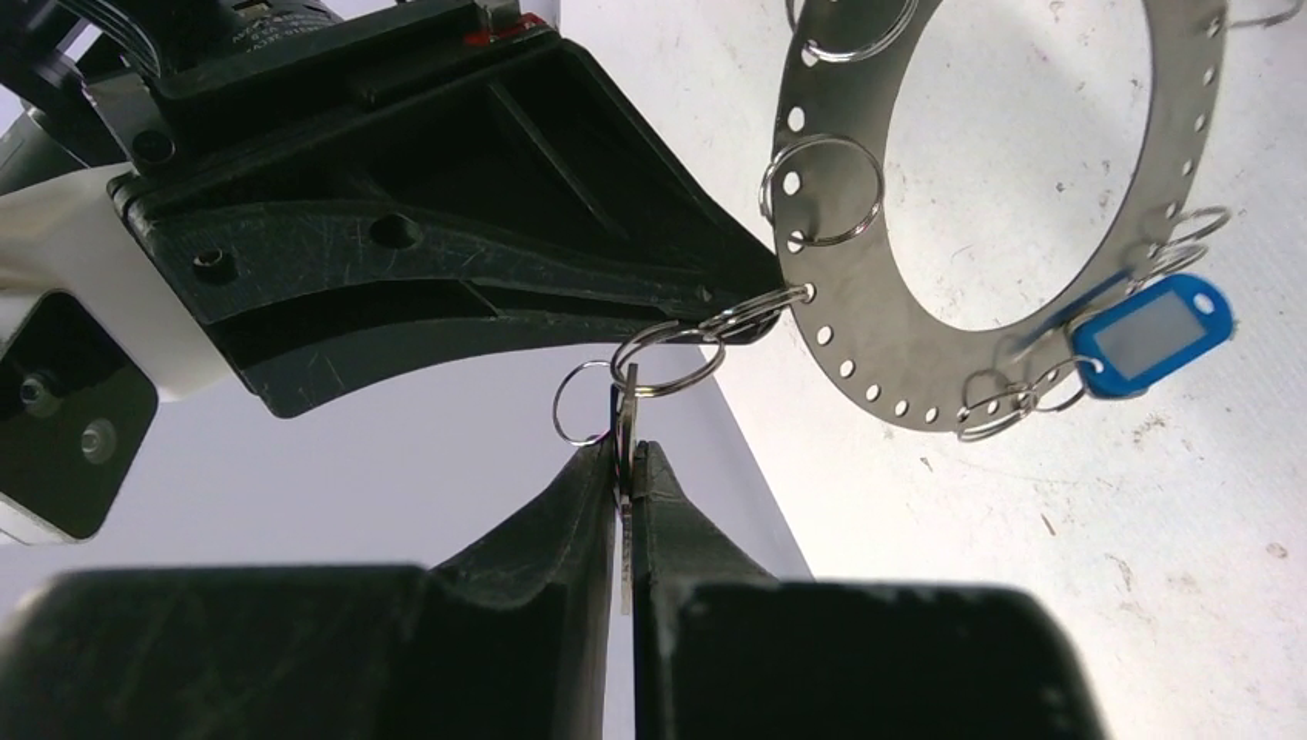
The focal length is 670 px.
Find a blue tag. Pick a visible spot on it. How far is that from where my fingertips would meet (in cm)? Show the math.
Where the fingertips would meet: at (626, 454), depth ≈ 14.9 cm
Blue tag: at (1169, 324), depth ≈ 17.3 cm
Ahead = object depth − fingertip depth = 17.3 − 14.9 = 2.4 cm
Right of the fingertips ≈ 14.1 cm
Down from the fingertips ≈ -3.1 cm
Total distance = √(ahead² + right² + down²) = √(2.4² + 14.1² + (-3.1)²) = 14.6 cm
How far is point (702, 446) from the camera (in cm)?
77.5
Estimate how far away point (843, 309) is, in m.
0.15
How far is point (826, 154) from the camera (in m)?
0.14
